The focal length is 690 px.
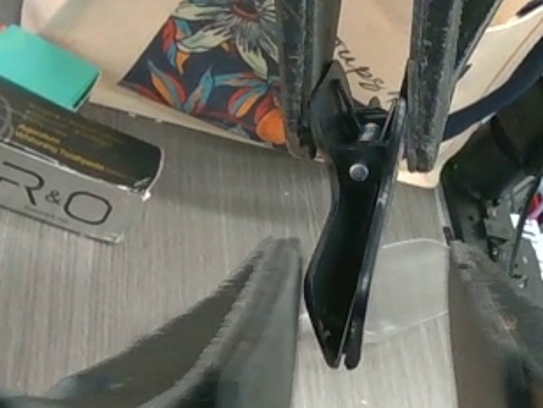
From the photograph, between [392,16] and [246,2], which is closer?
[392,16]

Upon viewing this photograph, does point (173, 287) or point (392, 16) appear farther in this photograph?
point (173, 287)

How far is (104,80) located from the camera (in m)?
0.460

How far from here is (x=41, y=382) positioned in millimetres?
375

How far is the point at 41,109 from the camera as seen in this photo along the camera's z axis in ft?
1.313

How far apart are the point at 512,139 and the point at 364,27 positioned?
24.6 centimetres

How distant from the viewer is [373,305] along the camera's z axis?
19.19 inches

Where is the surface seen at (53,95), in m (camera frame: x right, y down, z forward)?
(-0.120, -0.061, 0.409)

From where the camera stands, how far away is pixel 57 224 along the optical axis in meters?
0.421

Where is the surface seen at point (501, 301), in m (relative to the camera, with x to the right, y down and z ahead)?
(0.034, 0.015, 0.100)

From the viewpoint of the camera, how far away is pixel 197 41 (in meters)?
0.437

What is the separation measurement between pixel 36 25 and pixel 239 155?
6.23 inches

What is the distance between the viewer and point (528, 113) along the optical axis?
1.696 feet

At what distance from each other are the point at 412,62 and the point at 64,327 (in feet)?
0.987

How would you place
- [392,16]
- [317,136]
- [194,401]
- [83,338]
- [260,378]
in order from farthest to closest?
[83,338]
[392,16]
[317,136]
[260,378]
[194,401]

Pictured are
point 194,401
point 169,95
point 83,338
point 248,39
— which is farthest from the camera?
point 169,95

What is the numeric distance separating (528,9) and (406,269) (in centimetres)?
23.2

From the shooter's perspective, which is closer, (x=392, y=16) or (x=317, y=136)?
(x=317, y=136)

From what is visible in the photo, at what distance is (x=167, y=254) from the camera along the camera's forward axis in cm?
44.6

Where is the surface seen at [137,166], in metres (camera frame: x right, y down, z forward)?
(-0.074, -0.022, 0.409)

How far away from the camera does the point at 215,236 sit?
47.0 cm

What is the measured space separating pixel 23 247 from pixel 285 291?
0.318 meters

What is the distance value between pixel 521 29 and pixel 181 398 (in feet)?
1.105
